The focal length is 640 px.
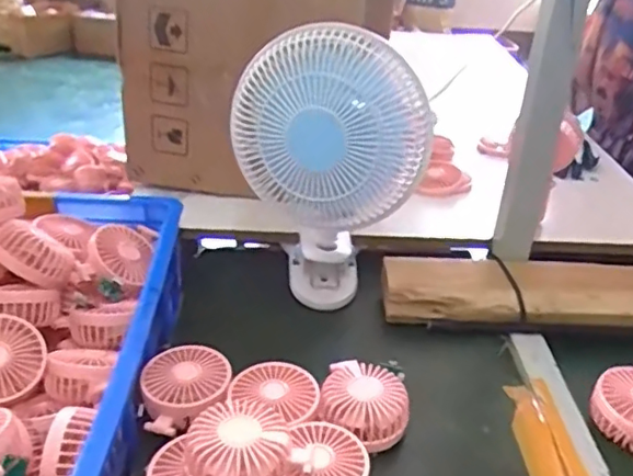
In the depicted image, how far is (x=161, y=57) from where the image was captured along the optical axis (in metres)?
0.803

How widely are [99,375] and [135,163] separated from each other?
1.205 feet

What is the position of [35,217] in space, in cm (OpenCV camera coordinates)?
(-34.2, -2.5, 78.5)

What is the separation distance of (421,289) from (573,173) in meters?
0.421

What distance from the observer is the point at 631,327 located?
755mm

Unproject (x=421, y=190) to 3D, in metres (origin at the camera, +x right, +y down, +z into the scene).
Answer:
(0.154, -0.070, 0.948)

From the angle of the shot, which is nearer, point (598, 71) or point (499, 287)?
point (499, 287)

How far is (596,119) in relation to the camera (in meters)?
1.208

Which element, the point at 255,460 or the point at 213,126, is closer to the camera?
the point at 255,460

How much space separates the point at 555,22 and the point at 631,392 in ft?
1.248

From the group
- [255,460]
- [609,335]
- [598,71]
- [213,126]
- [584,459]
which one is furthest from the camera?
[598,71]

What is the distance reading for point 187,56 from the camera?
0.840m

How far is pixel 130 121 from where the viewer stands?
0.862 m

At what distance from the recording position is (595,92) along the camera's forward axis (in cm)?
118.3

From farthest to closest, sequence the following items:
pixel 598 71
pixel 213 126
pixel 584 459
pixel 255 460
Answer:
pixel 598 71, pixel 213 126, pixel 584 459, pixel 255 460

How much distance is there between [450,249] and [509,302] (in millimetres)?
131

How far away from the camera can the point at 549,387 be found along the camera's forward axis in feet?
2.263

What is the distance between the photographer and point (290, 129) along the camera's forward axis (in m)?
0.628

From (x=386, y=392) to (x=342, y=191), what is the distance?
0.202 m

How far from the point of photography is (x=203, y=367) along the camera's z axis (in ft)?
2.111

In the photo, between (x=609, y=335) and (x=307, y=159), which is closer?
(x=307, y=159)

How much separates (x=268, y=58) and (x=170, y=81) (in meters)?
0.244

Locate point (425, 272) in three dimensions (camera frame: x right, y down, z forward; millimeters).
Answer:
(134, 42, 791)
